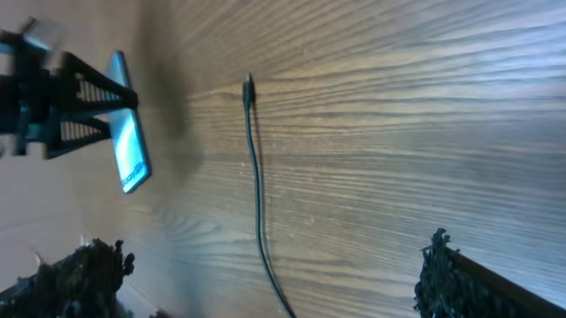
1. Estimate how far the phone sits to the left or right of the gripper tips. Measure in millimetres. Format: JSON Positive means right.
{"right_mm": -155}
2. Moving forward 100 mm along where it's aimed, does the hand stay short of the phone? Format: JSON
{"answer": true}
